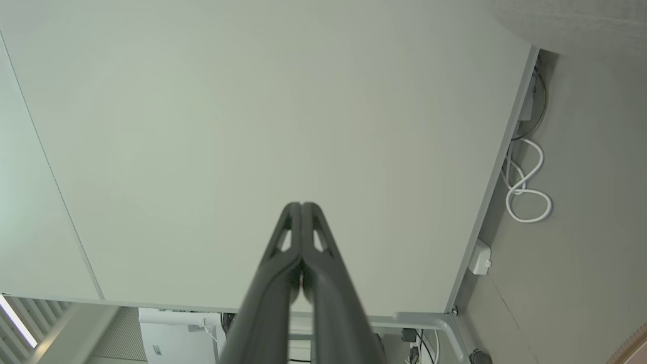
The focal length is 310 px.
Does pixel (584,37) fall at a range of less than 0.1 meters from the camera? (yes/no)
no
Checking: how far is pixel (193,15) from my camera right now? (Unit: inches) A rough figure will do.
about 24 inches
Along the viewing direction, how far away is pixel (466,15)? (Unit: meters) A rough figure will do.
about 0.63 meters
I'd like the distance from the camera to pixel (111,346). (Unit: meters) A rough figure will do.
about 2.61 meters
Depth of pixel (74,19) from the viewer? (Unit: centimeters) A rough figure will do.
about 60 centimeters
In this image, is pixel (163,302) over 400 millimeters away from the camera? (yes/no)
yes
